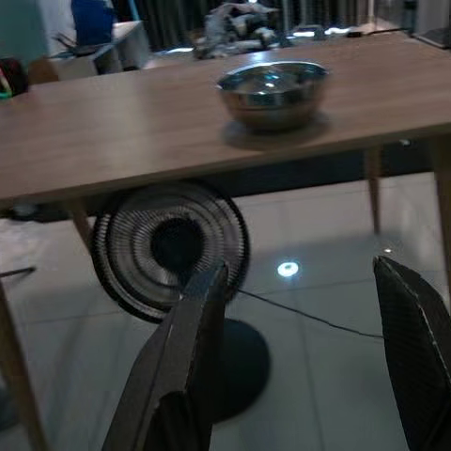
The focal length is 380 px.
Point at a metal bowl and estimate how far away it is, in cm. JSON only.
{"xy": [267, 96], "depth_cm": 56.9}
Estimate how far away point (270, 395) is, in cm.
98.8
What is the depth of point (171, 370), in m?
0.071
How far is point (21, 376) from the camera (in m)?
0.800
